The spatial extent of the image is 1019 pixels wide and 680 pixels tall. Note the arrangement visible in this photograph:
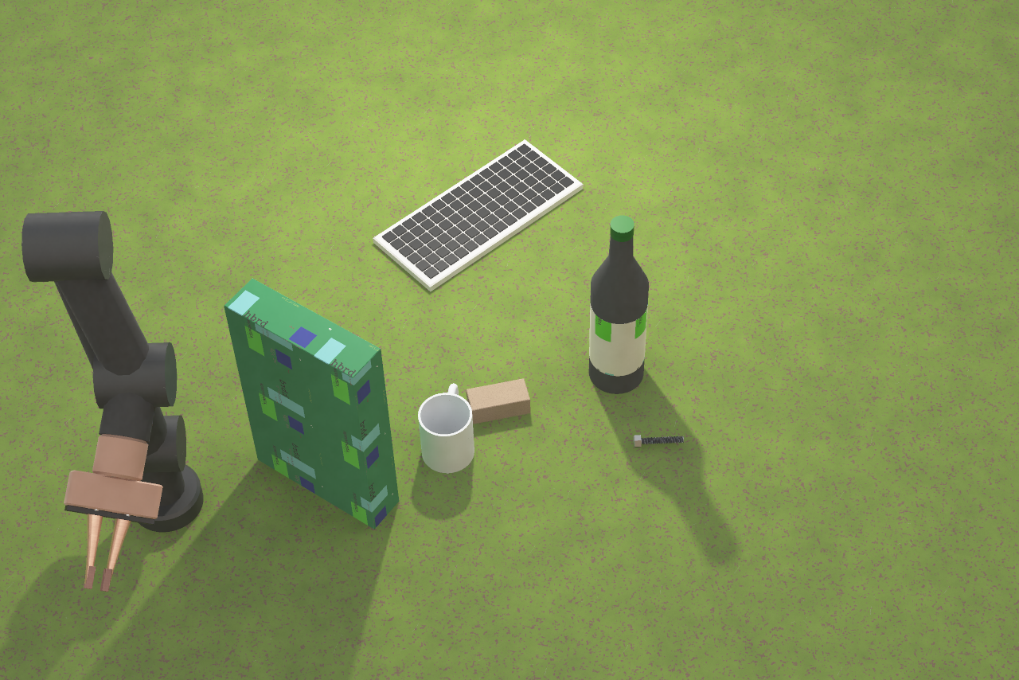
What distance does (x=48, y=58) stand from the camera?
294.1 cm

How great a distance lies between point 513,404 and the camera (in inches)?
96.10

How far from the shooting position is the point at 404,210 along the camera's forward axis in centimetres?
271.0

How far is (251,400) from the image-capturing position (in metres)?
2.312

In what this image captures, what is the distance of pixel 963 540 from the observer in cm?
232.3

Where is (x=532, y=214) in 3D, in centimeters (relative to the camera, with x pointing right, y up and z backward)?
(3.5, 18.6, -268.0)

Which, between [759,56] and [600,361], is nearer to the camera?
[600,361]

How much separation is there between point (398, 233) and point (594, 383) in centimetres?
39.0

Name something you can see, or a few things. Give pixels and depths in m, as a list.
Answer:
- bottle (618, 314): 2.353 m
- mug (447, 431): 2.444 m

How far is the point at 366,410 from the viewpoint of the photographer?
2.173 meters

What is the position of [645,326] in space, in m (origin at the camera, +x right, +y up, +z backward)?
(0.180, 0.019, -2.407)

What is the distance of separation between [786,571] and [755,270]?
50.9cm

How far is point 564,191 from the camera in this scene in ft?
8.888

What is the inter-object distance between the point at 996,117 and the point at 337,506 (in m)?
1.212

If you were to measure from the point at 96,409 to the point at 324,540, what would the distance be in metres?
0.392

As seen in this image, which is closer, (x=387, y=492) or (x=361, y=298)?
(x=387, y=492)

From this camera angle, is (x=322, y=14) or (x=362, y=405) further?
(x=322, y=14)

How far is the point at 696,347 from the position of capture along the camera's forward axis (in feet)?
8.309
